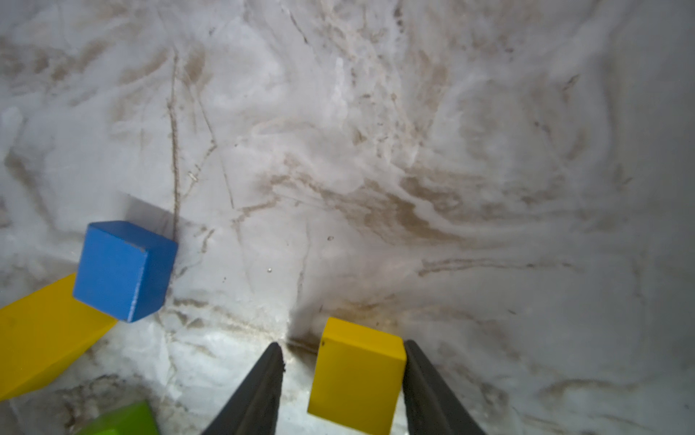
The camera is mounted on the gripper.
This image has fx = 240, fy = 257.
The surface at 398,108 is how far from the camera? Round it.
9 centimetres
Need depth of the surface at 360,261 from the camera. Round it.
10 centimetres
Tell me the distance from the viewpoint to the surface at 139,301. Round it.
10 centimetres
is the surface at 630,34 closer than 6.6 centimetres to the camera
no
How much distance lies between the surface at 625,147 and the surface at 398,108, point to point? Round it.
8 centimetres
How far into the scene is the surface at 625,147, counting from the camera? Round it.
9 centimetres
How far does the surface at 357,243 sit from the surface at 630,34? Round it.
12 centimetres
